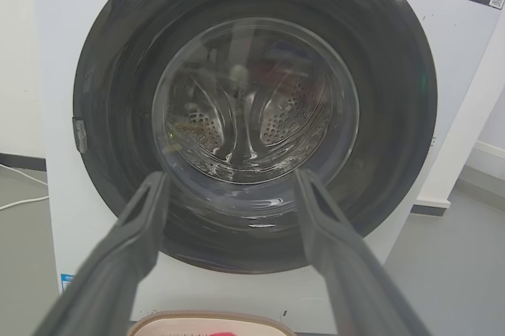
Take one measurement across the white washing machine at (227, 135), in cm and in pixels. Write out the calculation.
Physical size ≈ 60.3 cm
Edges: (45, 135), (444, 135)
Size in the image = 444 − 45 = 399 px
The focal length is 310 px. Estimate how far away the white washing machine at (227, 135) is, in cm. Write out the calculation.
Depth = focal length × physical size / size in the image = 310 × 60.3 / 399 = 46.8 cm
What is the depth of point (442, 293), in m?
0.91
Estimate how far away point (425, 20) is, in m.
0.41
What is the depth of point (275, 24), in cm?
39.6
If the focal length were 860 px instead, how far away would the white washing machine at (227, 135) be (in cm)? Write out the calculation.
Depth = focal length × physical size / size in the image = 860 × 60.3 / 399 = 130.0 cm
